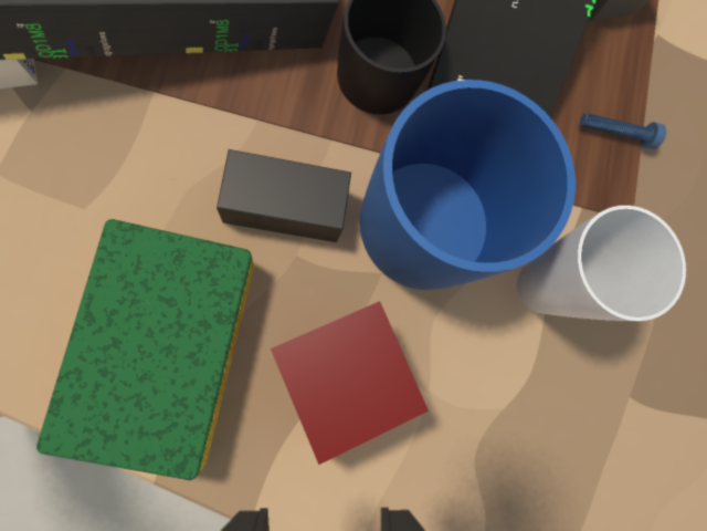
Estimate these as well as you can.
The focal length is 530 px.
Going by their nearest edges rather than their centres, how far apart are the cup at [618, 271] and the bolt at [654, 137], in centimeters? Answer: 8.0
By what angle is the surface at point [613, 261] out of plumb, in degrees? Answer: 7
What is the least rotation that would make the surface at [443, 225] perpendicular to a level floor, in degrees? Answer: 90
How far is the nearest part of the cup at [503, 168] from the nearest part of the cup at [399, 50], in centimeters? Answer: 2.6
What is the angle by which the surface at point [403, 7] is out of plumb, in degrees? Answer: 1
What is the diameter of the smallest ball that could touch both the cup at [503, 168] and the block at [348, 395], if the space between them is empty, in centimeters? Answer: 2.0
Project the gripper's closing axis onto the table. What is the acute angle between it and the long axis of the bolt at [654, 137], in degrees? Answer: 10
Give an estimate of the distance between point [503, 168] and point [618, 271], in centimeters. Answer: 7.7
